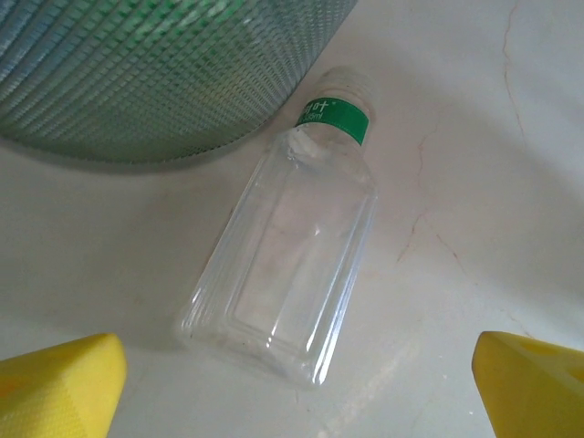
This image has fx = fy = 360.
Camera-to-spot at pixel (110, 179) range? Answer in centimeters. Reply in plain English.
From where the picture was taken, the spot at pixel (110, 179) is about 17.5 centimetres away.
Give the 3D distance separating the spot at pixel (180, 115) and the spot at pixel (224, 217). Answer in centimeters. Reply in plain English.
Measured in 3D, the distance from the spot at pixel (180, 115) to the spot at pixel (224, 217) is 7.0 centimetres.
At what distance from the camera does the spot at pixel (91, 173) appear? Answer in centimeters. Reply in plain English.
The spot at pixel (91, 173) sits 17.3 centimetres from the camera.
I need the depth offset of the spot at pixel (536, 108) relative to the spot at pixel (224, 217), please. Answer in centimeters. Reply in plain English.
The range offset of the spot at pixel (536, 108) beyond the spot at pixel (224, 217) is 10.5 centimetres.
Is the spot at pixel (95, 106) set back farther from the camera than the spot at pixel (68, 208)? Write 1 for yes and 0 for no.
0
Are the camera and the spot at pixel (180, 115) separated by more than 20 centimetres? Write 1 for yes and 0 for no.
0
